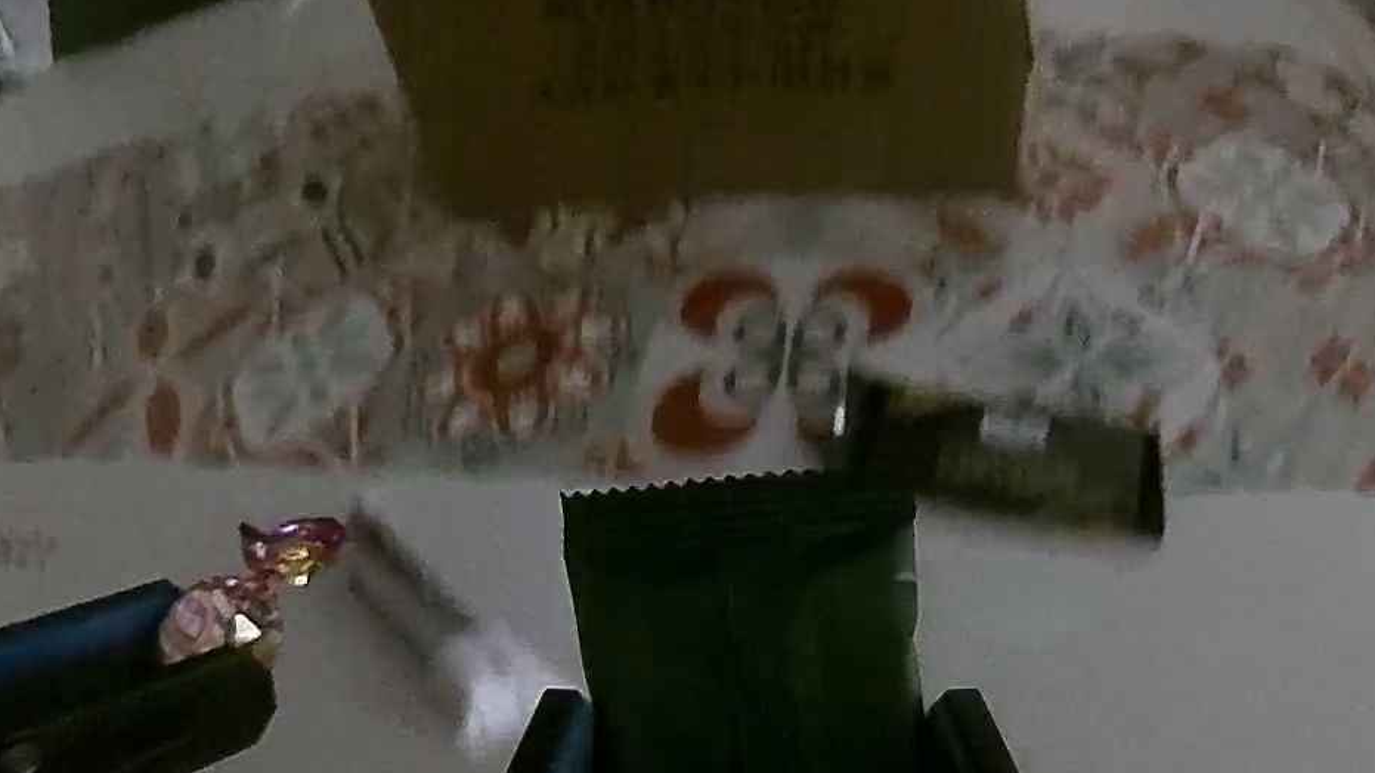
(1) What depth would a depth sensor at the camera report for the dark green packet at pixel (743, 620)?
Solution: 11.8 cm
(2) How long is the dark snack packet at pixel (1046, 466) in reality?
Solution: 8.7 cm
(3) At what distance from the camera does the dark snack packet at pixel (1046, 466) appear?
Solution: 22.9 cm
